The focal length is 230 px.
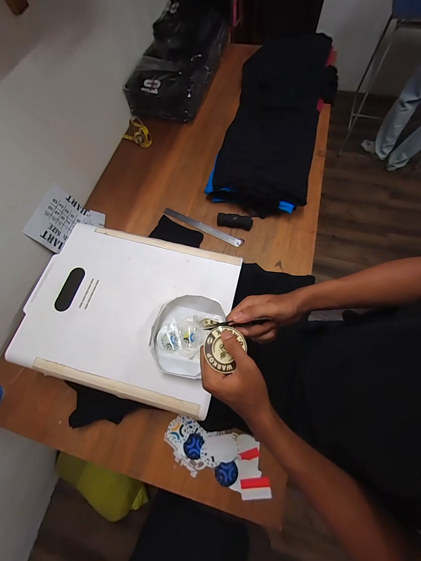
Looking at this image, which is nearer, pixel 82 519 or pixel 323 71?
pixel 323 71

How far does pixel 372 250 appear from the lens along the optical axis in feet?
5.570

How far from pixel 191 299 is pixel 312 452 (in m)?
0.361

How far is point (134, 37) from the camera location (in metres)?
1.063

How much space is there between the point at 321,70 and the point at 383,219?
1173 mm

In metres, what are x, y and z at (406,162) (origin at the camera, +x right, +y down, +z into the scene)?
(1.560, -0.944, 1.861)

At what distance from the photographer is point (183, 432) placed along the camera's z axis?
2.065 ft

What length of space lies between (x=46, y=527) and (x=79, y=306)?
143.9cm

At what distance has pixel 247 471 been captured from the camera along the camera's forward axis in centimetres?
58.6

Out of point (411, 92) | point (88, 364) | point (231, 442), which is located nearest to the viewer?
point (88, 364)

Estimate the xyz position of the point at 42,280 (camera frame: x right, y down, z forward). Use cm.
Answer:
(-45.5, -0.1, 63.3)

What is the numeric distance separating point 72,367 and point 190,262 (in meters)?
0.379

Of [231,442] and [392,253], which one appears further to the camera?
[392,253]

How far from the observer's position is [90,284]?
62.1 cm

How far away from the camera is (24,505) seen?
1.311m

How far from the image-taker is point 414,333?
603 millimetres

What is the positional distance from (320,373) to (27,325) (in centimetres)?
79.6

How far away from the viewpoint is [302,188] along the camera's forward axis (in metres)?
0.824

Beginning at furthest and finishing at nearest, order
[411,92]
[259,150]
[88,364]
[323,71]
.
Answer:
[411,92] → [323,71] → [259,150] → [88,364]

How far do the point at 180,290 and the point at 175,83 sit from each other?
35.89 inches

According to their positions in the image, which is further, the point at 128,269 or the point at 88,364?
the point at 128,269

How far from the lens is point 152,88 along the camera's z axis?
3.271 feet

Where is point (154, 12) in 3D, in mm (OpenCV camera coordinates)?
(-264, -1263, 1099)
